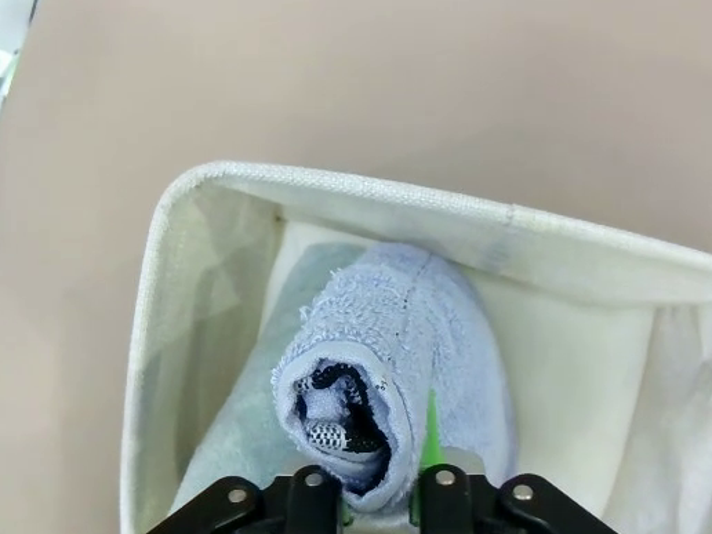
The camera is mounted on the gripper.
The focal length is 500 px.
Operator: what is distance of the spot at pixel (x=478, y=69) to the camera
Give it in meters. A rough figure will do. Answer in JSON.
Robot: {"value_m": 0.31}
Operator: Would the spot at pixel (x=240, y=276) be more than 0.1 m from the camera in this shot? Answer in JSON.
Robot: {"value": true}
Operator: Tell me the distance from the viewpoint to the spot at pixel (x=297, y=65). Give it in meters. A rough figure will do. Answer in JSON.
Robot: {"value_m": 0.33}
